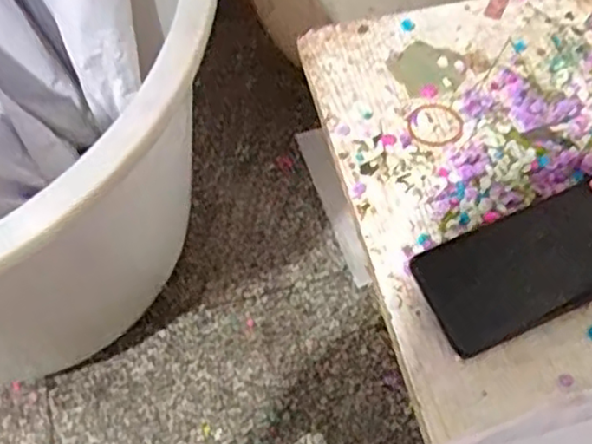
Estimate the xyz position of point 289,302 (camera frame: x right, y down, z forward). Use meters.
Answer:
(-0.011, 0.132, 1.115)

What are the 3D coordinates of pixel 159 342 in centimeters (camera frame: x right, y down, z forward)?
(-21.6, 19.2, 108.5)

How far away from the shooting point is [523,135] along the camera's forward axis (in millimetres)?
512

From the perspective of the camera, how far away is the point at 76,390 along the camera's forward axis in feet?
3.45

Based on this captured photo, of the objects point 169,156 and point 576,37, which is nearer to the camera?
point 576,37

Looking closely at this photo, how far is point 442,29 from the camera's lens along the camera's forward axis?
575mm

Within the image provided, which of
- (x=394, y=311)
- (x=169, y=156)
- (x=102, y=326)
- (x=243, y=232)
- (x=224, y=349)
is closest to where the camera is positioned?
(x=394, y=311)

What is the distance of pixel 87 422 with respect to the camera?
1030mm

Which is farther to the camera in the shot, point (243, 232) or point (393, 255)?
point (243, 232)

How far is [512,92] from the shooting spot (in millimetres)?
537

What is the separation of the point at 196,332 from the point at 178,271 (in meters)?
0.11

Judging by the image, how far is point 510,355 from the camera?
1.421 feet

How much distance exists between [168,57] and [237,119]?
0.72 meters

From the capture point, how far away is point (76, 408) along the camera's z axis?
104.2cm

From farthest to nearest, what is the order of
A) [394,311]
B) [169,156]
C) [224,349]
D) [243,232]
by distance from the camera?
[243,232], [224,349], [169,156], [394,311]

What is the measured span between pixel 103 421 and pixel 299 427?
0.30m

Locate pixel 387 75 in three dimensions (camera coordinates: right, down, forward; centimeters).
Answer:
(7.5, -12.0, 55.0)

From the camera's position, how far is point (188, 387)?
1.05 meters

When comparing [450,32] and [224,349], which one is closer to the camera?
[450,32]

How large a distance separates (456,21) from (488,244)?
0.736 feet

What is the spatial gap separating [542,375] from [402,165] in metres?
0.18

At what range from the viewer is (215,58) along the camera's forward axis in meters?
1.34

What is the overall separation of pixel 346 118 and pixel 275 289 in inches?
25.04
